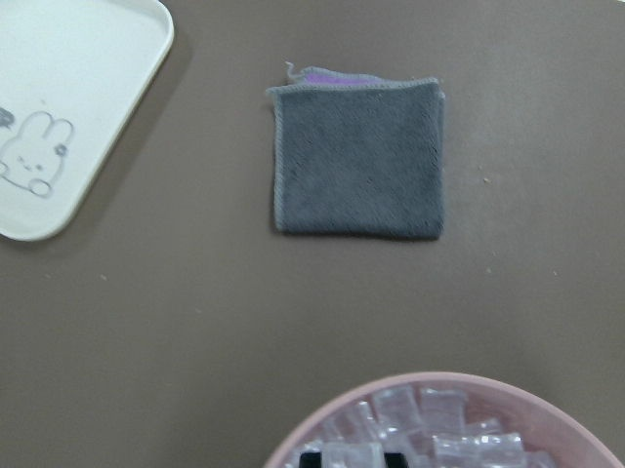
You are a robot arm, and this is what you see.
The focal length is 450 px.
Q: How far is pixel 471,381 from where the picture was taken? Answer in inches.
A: It's roughly 8.5 in from the lens.
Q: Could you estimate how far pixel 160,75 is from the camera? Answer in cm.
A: That's 37.1 cm.
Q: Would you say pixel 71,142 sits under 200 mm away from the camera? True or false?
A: False
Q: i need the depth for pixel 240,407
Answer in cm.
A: Maybe 30.4 cm.
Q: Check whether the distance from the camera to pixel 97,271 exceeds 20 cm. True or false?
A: True
